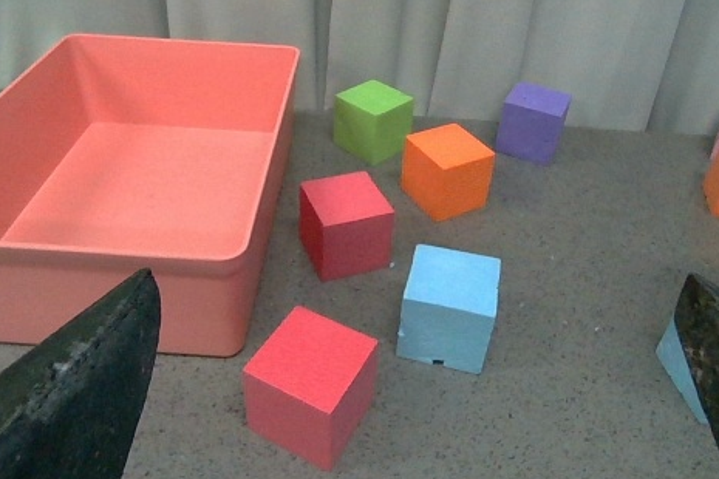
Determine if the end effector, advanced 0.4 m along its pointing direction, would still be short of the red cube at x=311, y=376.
No.

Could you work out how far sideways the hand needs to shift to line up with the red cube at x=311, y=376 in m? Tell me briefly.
Should be 0.036 m to the left.

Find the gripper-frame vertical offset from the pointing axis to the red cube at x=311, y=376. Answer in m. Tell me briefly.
Estimate: 0.207 m down.

